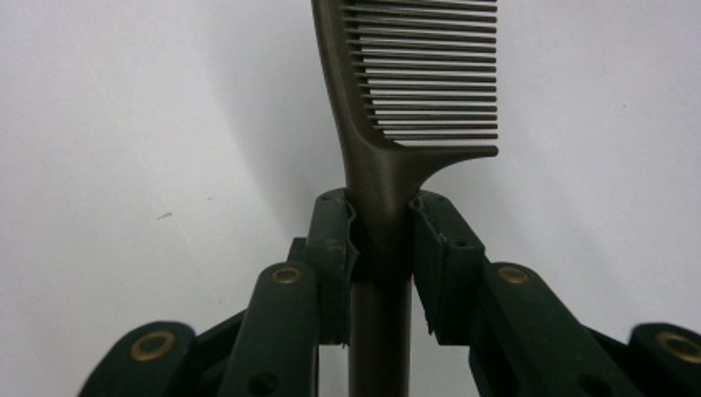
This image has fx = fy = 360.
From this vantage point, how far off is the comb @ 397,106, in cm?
7.6
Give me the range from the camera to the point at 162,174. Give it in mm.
149
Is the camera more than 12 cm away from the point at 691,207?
yep
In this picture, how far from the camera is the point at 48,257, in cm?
14.1
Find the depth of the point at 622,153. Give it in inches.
6.6
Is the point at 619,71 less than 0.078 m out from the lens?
nope
